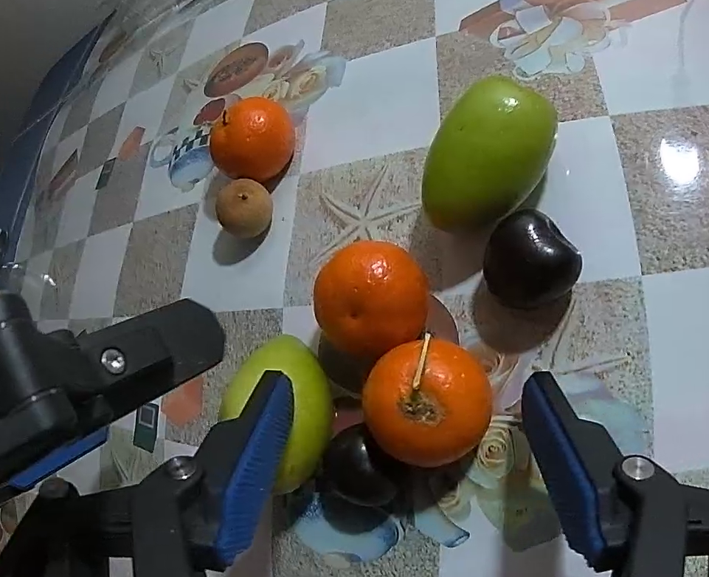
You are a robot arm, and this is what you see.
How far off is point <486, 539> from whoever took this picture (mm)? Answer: 121 millimeters.
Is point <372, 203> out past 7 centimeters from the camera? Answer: Yes.
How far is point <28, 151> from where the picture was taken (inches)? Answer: 18.8 inches.
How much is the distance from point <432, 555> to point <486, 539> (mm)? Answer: 19 millimeters.
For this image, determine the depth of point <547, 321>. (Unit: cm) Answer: 13.2 centimeters.
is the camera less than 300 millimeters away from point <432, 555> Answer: Yes.
